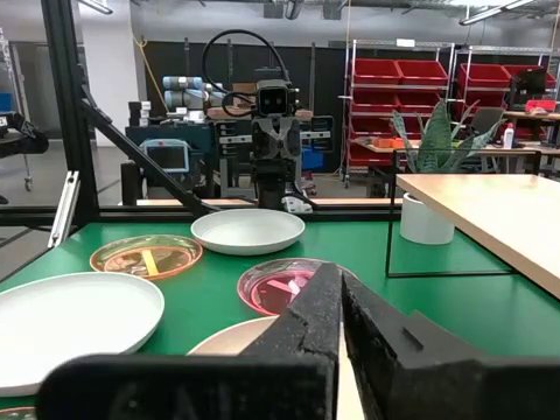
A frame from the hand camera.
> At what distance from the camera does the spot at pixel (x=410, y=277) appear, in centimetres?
About 51.7 cm
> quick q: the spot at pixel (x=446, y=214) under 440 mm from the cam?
Yes
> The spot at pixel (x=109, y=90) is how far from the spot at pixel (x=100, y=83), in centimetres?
About 10.1 cm
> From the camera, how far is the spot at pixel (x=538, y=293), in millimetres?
About 473 mm
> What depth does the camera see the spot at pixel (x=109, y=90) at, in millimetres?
About 4020 mm
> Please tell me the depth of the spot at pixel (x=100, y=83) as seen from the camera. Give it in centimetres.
About 399.7 cm
